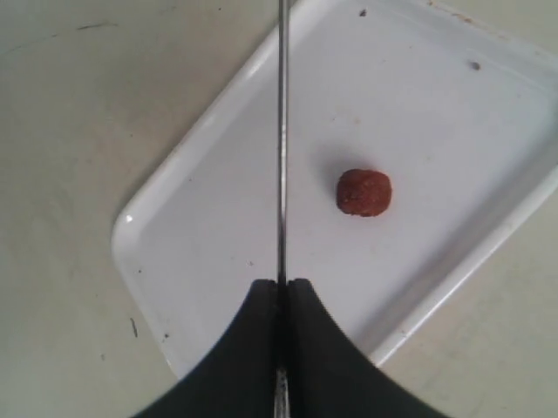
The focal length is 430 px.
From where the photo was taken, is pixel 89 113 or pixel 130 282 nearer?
pixel 130 282

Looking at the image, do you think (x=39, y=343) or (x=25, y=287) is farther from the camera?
(x=25, y=287)

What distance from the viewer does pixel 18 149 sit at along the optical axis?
416mm

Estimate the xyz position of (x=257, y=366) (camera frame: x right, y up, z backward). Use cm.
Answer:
(-0.3, -3.0, -7.5)

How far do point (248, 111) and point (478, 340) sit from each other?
19.0 centimetres

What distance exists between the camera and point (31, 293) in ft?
1.140

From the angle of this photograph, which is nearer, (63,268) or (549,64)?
(549,64)

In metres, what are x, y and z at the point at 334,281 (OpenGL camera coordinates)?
(0.030, -0.048, -0.230)

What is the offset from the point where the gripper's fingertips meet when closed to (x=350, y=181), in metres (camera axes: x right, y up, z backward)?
(0.035, 0.039, -0.097)

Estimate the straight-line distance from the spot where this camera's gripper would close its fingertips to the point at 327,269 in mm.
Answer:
117

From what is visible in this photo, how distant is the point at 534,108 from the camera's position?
20.8cm

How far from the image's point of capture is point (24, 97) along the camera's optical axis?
43.8 centimetres

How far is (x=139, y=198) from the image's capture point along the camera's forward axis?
0.306m

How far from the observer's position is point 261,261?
0.835ft

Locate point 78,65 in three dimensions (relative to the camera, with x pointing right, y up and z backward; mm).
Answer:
(-187, 119, -408)

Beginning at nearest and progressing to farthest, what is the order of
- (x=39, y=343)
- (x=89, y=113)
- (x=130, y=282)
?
1. (x=130, y=282)
2. (x=39, y=343)
3. (x=89, y=113)

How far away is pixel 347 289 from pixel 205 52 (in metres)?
0.211

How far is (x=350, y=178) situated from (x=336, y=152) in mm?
37

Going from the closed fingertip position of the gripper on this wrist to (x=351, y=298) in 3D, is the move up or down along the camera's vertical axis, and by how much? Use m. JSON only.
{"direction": "down", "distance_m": 0.022}

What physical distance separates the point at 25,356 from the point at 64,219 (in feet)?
0.351

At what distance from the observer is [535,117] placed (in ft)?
0.679

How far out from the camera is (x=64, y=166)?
0.375 meters

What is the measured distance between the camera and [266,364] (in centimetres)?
7.6

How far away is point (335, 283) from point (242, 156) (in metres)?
0.105

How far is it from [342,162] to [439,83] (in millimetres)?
67

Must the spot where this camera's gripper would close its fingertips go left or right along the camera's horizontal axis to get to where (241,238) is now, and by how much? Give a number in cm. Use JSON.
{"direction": "left", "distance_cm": 2.4}

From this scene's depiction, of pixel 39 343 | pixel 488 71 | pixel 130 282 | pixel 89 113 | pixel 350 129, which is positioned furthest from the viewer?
pixel 89 113
